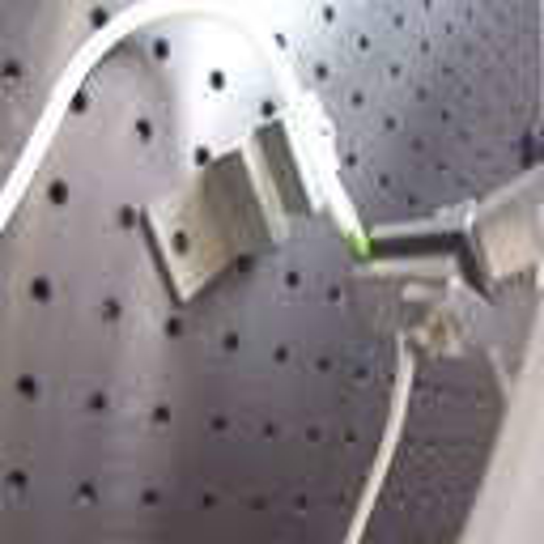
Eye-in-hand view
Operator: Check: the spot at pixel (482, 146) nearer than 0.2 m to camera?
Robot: No.
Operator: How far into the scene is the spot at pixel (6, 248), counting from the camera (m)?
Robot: 0.123 m.
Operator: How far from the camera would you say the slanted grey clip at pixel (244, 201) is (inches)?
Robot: Approximately 5.9 in.
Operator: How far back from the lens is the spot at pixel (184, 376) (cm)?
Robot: 16.0 cm.
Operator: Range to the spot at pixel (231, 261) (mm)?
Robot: Roughly 171 mm from the viewpoint.
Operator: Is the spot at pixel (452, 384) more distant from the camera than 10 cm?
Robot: Yes.
